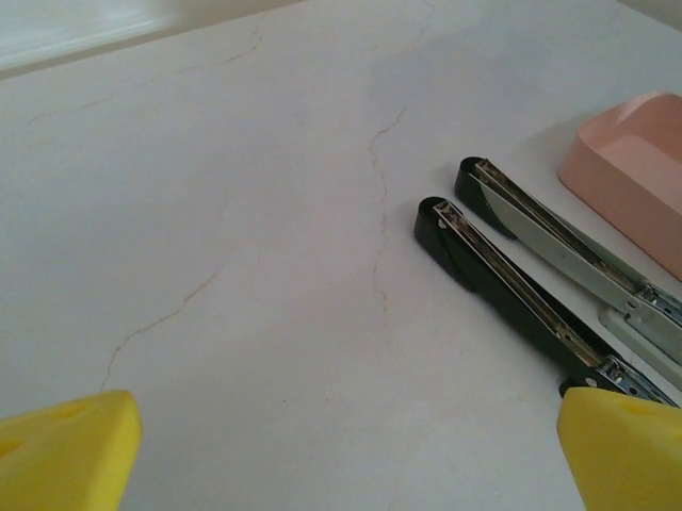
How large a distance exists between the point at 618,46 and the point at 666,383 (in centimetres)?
41.7

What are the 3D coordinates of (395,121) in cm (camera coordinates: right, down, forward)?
(4.8, -11.7, 36.8)

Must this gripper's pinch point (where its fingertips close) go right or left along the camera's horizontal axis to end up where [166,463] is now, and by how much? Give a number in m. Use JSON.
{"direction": "left", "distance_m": 0.087}

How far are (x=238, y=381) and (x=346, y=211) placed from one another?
0.140m

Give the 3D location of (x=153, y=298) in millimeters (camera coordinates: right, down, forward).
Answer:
(-113, 26, 252)

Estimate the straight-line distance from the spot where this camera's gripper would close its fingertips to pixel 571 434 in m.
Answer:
0.048

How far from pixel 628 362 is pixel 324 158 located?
243 mm

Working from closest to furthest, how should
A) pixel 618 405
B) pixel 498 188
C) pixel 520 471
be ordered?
pixel 618 405
pixel 520 471
pixel 498 188

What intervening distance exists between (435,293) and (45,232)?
0.258m

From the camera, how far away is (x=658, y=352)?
0.250 metres

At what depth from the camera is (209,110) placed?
35.6 centimetres

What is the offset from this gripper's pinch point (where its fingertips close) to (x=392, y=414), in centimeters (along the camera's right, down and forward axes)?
(2.6, 5.1, 13.1)

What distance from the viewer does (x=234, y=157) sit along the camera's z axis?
32.6 centimetres

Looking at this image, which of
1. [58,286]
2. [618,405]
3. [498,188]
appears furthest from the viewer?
[498,188]

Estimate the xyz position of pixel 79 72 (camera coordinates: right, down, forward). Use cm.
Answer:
(-23.4, -16.2, 36.9)

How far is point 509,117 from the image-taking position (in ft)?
1.264

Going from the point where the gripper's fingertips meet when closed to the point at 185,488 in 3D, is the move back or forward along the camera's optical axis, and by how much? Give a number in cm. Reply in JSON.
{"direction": "forward", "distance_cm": 10.3}

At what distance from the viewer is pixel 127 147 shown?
1.057 feet

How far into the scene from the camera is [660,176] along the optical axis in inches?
13.84

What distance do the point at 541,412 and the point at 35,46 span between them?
0.488 metres

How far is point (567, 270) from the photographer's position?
273 mm

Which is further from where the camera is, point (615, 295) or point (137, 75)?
point (137, 75)

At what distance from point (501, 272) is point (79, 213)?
0.916 ft

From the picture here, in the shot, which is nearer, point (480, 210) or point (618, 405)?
point (618, 405)

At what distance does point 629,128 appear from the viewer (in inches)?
14.48

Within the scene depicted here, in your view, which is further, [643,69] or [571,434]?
[643,69]

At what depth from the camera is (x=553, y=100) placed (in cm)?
40.7
